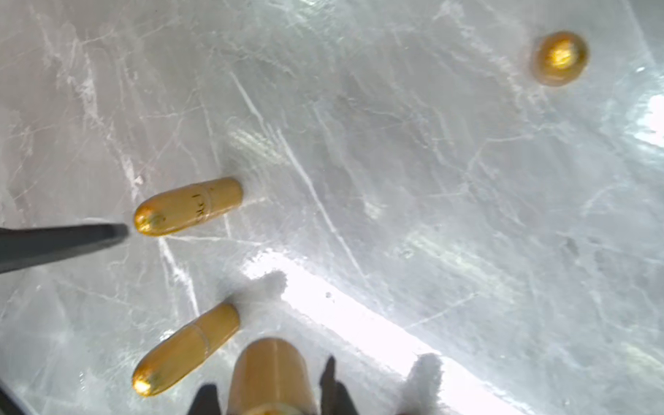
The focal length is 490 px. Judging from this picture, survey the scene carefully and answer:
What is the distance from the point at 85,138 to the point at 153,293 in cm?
10.6

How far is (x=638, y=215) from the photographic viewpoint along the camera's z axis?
211 millimetres

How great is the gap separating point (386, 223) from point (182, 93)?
0.14m

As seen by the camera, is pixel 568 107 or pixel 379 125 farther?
pixel 379 125

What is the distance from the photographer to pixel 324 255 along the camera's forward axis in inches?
10.32

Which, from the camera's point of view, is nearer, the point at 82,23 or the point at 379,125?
the point at 379,125

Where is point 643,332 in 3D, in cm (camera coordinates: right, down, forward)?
(12.0, 4.3, 21.9)

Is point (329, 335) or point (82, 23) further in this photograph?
point (82, 23)

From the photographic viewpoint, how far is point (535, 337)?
0.23m

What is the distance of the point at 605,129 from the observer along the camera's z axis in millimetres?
209

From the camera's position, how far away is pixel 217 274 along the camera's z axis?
0.945 feet

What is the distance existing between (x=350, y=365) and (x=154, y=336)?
0.13 meters

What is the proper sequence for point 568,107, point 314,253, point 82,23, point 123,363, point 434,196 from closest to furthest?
point 568,107, point 434,196, point 314,253, point 82,23, point 123,363

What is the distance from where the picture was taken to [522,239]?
22.8 cm

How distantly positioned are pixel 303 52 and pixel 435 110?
7.2cm

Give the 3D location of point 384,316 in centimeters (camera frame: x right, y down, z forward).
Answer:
(2.4, 4.8, 25.6)

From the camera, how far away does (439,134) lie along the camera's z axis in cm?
23.1

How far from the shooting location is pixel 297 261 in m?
0.27

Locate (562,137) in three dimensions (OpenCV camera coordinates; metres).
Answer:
(0.094, -0.029, 0.215)

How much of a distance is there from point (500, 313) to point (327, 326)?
0.08 meters

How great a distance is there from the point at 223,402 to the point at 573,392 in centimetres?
18.2

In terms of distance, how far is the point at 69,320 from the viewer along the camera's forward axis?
340 millimetres

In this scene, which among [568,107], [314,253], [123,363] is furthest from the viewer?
[123,363]
